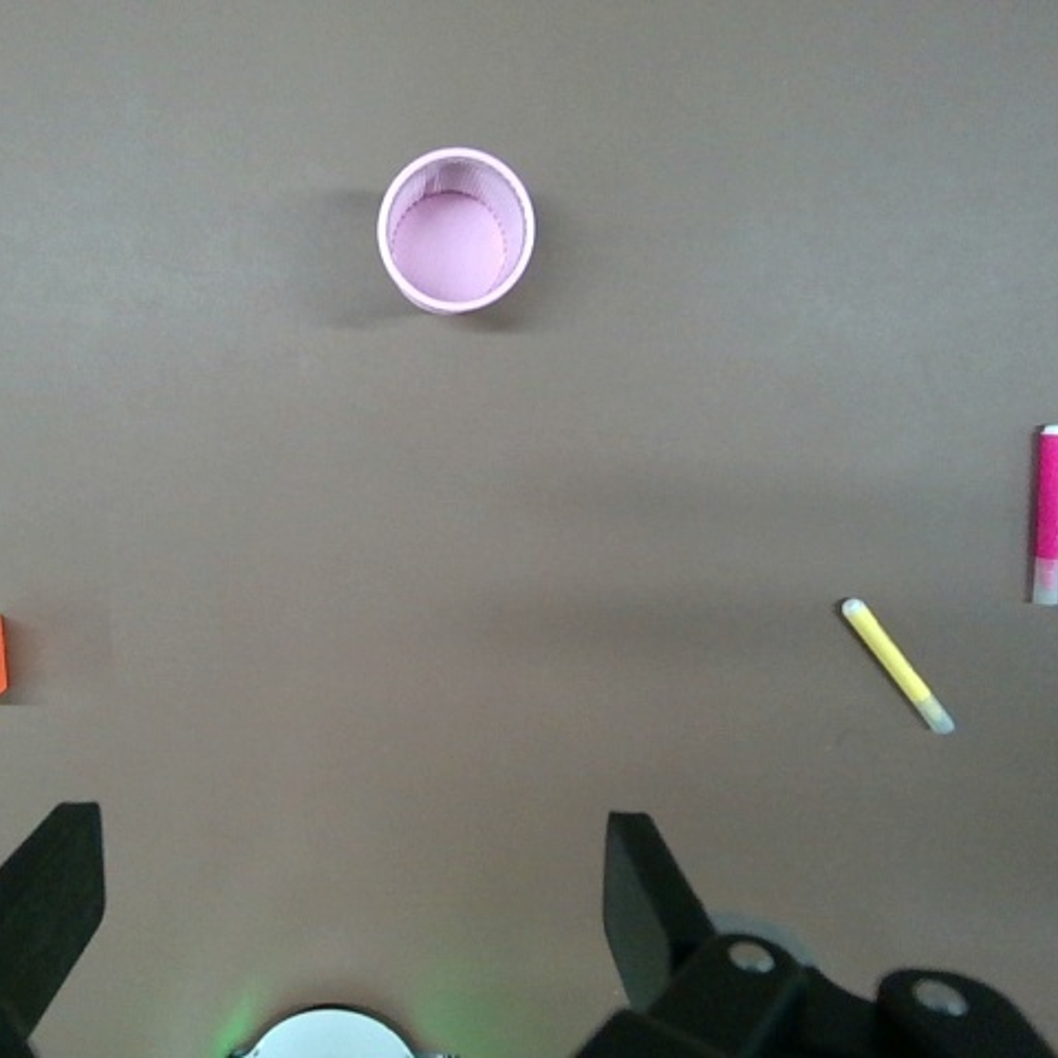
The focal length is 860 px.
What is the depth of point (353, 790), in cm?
66.5
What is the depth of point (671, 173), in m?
0.573
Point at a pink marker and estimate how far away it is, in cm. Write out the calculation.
Position in the image: (1050, 530)
Endpoints: (1047, 605), (1055, 426)
Apparent size = √((1055 − 1047)² + (605 − 426)²) = 179 px
Physical size ≈ 13.3 cm
Depth = focal length × physical size ÷ apparent size = 860 × 13.3 ÷ 179 = 63.9 cm
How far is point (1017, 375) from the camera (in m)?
0.602
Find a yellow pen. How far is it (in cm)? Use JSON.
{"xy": [858, 616], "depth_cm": 62.8}
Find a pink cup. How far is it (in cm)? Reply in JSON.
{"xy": [457, 210], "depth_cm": 57.4}
